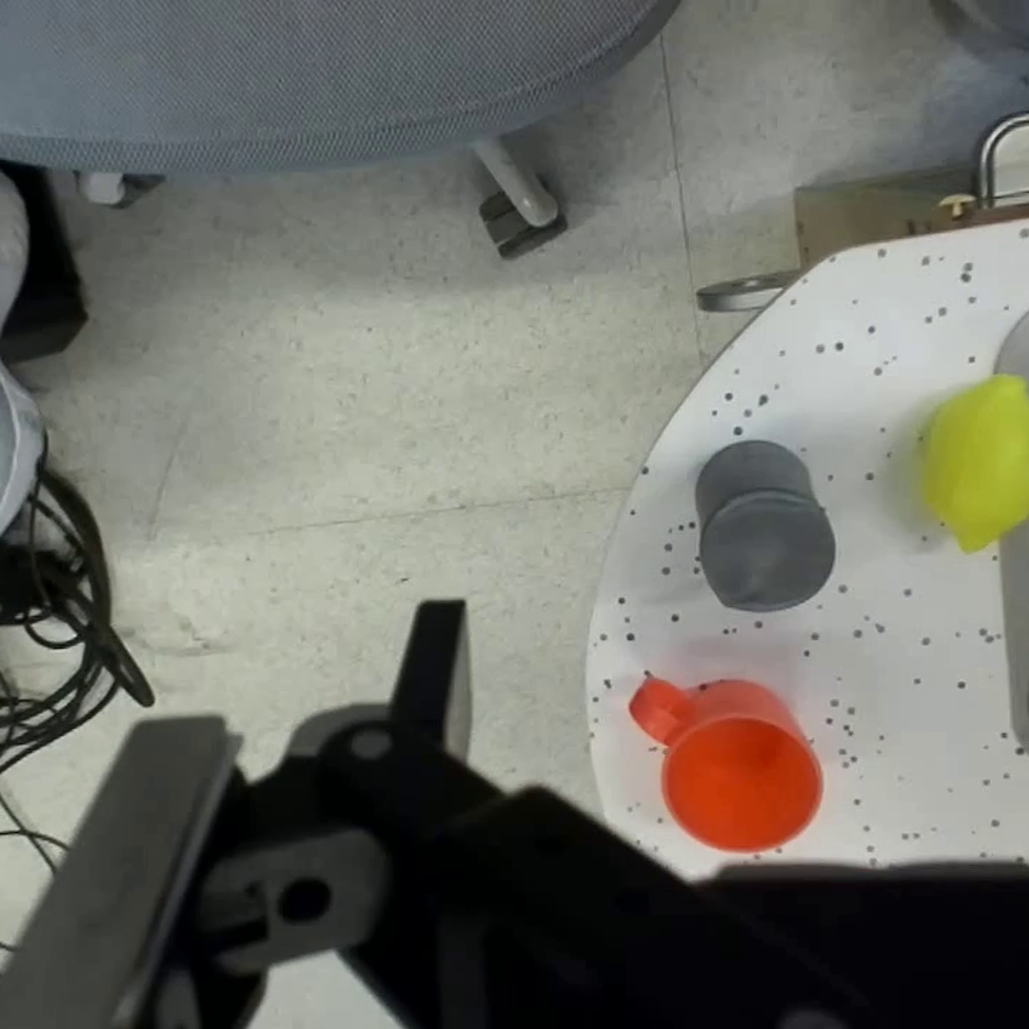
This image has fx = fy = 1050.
<question>Which side edge of the image, left or right, would the red cup reach if pushed sideways along the longest route out?</question>
<answer>left</answer>
<question>To push the dark grey cylinder seen at 768,533 off the nearer of the photo's left and right edges, which side of it do I poke, left or right?</question>
<answer>left</answer>
